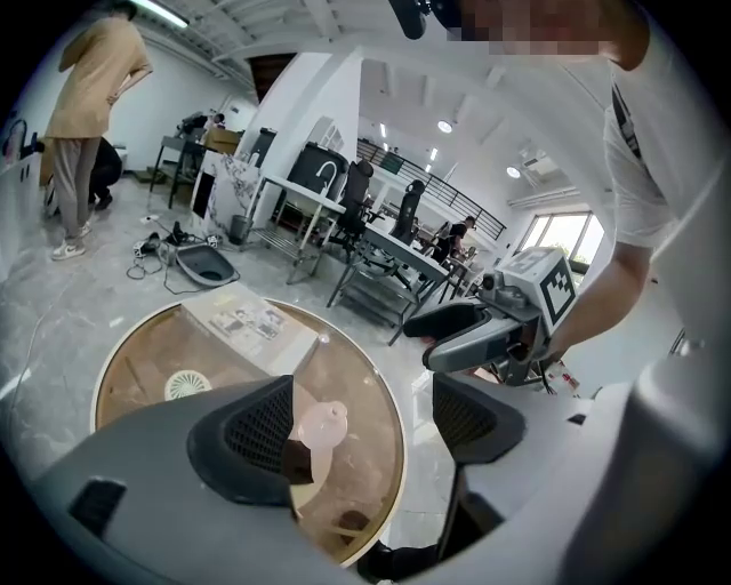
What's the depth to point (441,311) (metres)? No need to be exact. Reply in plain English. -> Looks like 0.2 m.
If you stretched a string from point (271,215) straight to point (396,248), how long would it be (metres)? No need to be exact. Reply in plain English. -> I get 1.6 m.
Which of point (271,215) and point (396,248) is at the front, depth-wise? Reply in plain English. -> Looks like point (396,248).
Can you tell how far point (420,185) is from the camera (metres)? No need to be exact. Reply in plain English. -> Point (420,185) sits about 1.6 m away.
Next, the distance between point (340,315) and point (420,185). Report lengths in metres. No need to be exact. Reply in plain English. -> They're about 1.6 m apart.
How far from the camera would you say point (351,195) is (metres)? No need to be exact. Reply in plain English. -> I'd estimate 1.8 m.
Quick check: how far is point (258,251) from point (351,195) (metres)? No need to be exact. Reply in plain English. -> About 1.2 m, straight-line.
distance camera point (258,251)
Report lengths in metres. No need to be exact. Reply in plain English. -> Somewhere near 1.7 m.
